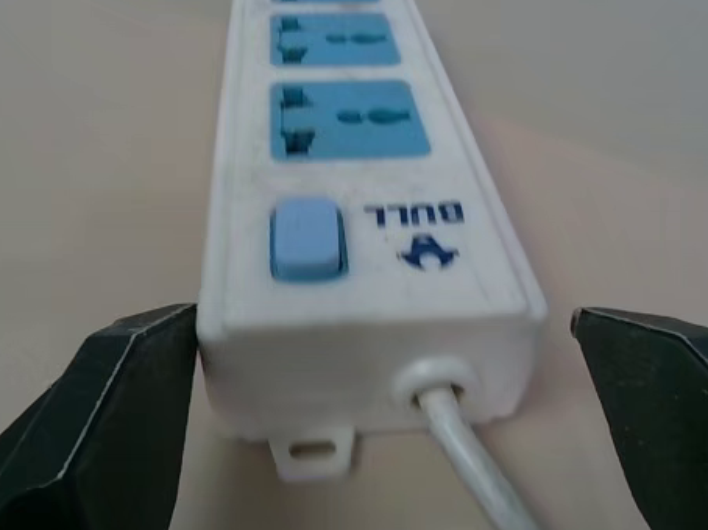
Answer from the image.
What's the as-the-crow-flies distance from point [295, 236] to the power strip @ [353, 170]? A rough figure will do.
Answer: approx. 28 millimeters
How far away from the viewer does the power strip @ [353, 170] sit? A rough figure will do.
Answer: approx. 124 millimeters
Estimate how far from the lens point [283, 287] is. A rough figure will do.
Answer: approx. 100 millimeters
